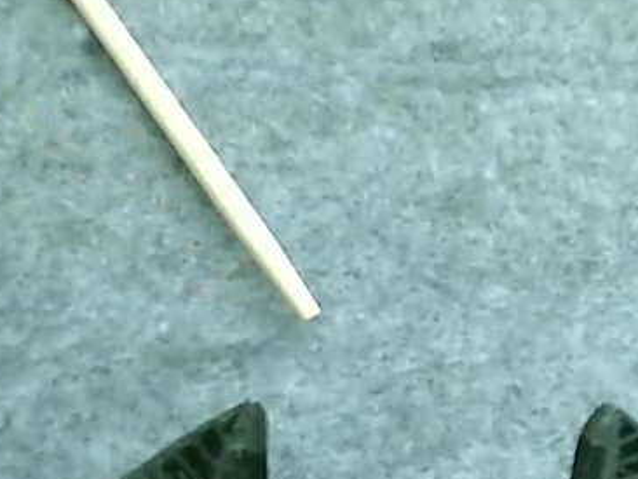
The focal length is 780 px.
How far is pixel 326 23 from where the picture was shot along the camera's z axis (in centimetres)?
16.9

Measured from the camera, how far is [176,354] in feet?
0.482

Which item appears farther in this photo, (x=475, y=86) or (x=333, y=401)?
(x=475, y=86)

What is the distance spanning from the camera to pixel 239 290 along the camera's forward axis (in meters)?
0.152

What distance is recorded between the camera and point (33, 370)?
0.143m

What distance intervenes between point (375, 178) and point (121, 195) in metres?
0.051

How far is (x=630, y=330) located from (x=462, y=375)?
0.037 m

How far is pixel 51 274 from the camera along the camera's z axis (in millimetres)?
148

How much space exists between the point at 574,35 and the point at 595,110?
18 millimetres

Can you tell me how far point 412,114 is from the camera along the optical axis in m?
0.166

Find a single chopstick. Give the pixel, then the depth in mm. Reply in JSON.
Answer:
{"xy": [154, 94], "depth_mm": 159}

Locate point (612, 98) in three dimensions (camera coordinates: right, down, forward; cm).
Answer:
(6.4, -3.1, 17.2)

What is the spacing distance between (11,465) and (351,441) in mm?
61

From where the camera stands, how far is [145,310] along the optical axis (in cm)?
14.9

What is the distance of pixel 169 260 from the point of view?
15.2 centimetres

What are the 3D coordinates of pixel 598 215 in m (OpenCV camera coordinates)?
(0.059, -0.005, 0.165)

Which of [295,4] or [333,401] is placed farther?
[295,4]
